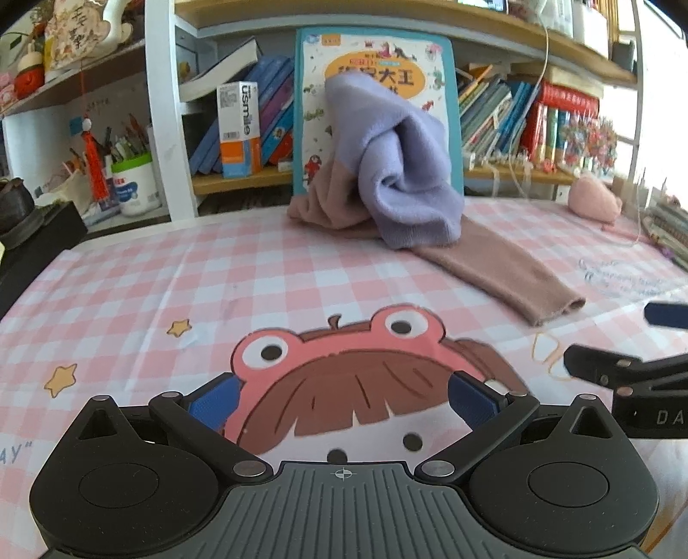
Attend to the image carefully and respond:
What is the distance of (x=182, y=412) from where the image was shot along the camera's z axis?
80 millimetres

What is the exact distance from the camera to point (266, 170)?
0.450 meters

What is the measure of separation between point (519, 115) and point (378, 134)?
431mm

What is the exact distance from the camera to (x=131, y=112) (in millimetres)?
480

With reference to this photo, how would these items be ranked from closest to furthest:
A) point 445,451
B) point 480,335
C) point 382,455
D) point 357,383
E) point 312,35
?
point 445,451 → point 382,455 → point 357,383 → point 480,335 → point 312,35

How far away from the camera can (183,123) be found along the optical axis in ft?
1.258

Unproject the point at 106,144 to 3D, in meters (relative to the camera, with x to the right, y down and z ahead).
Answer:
(-0.497, -0.317, 0.476)

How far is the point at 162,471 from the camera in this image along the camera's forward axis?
0.172 feet

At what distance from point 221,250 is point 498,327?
273 millimetres

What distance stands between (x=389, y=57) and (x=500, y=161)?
0.898 ft

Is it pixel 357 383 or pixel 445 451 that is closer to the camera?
pixel 445 451

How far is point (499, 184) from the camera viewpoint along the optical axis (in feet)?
1.564

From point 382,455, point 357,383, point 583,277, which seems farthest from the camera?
point 583,277

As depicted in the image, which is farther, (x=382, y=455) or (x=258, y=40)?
(x=258, y=40)

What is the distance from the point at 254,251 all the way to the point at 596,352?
11.72 inches

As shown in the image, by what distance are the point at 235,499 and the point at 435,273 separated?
24.9 cm

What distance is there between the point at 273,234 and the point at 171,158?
0.661ft

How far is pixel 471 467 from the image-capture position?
59mm

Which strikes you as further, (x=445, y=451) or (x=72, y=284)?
(x=72, y=284)

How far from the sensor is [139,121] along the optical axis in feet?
1.632

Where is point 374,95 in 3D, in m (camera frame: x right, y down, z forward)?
(0.029, -0.199, 0.273)

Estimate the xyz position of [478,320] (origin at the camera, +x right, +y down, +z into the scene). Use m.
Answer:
(0.096, 0.017, 0.216)

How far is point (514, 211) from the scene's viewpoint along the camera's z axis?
41.0 centimetres
